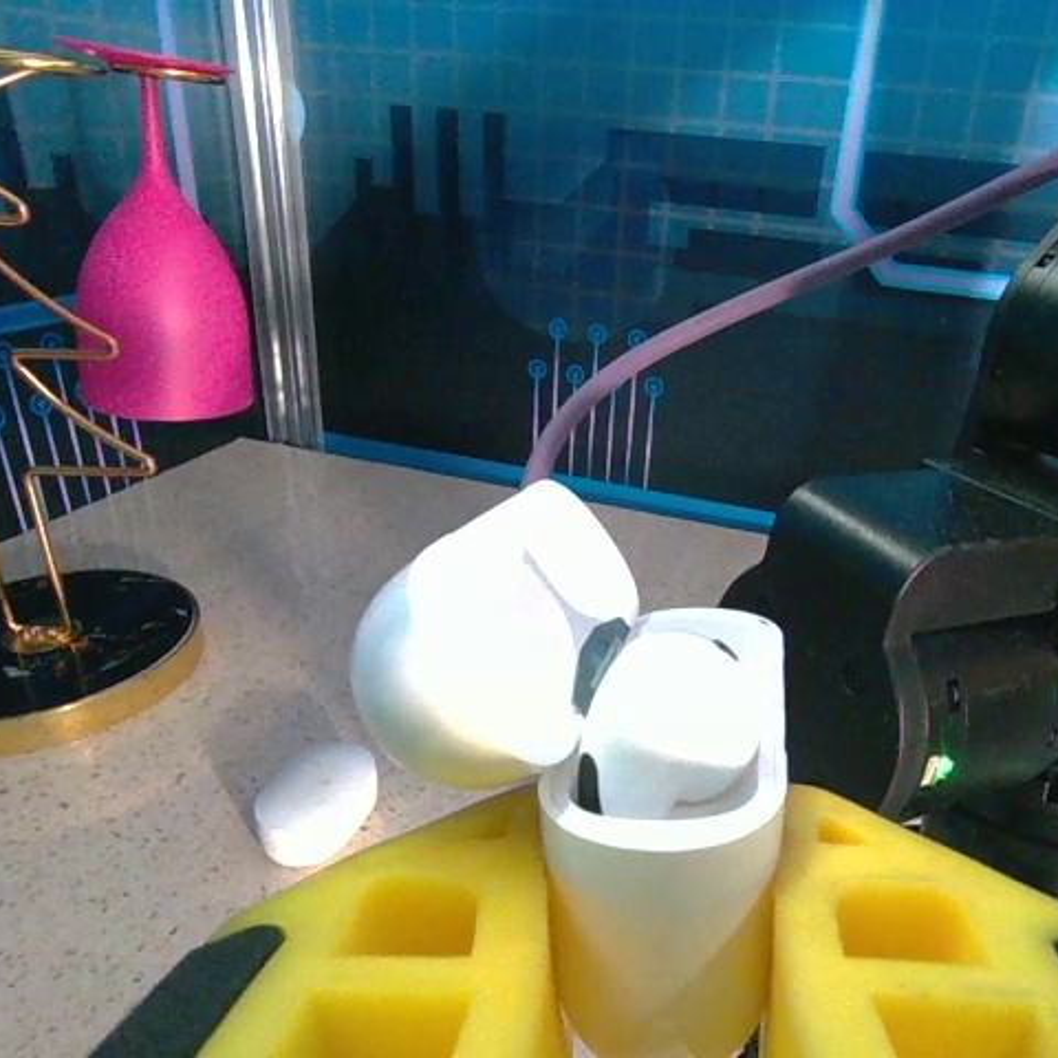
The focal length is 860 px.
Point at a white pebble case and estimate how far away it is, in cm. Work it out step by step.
Pixel: (316, 801)
Endpoints: (281, 770), (353, 834)
Size in the image = sqrt((353 - 281)^2 + (834 - 770)^2) = 96 px
True size: about 4.3 cm
Depth = focal length * true size / size in the image = 860 * 4.3 / 96 = 38.5 cm
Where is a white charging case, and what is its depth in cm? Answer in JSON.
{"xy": [657, 904], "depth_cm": 6.5}
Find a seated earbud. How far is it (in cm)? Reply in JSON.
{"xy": [668, 728], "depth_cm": 7.1}
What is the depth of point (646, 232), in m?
0.704
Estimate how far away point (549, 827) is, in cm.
6.8
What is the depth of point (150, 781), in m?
0.401
